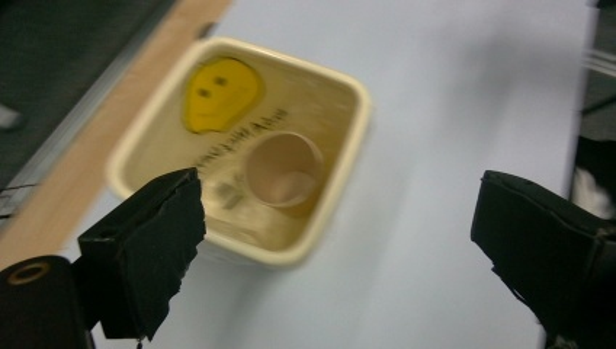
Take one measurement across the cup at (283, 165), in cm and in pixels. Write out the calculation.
Physical span ≈ 8.6 cm
Edge pixels: (274, 207), (291, 133)
Span in the image = √((291 − 274)² + (207 − 133)²) = 76 px
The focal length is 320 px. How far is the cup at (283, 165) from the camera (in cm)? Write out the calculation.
Depth = focal length × physical span / span in the image = 320 × 8.6 / 76 = 36.2 cm
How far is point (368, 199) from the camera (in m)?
0.366
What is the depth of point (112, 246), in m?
0.060
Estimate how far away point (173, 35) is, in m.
0.488
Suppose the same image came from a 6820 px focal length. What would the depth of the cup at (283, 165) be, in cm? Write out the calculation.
Depth = focal length × physical span / span in the image = 6820 × 8.6 / 76 = 771.7 cm
